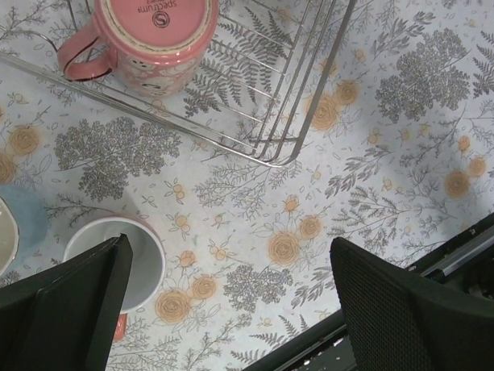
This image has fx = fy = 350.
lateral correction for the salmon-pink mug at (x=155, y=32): Left.
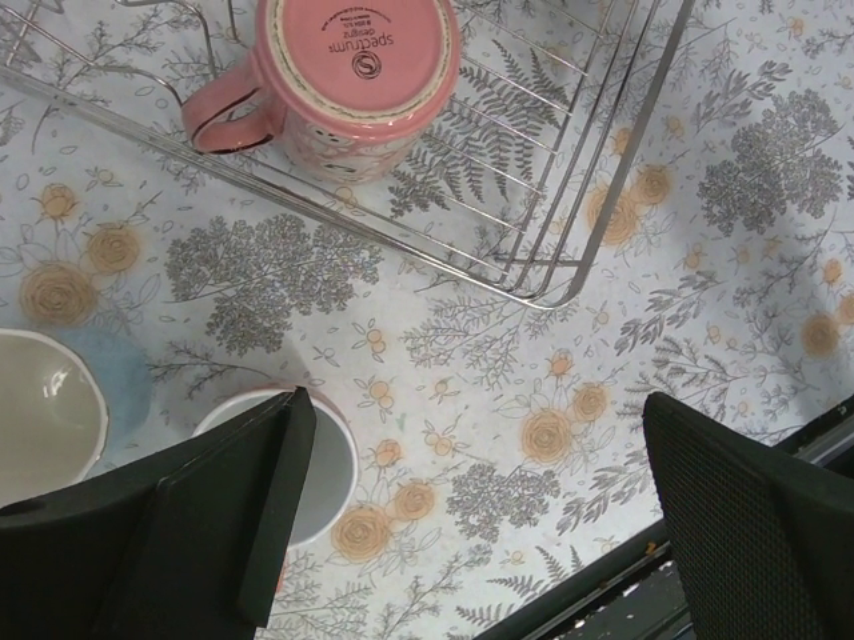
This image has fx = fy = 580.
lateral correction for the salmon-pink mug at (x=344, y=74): Left.
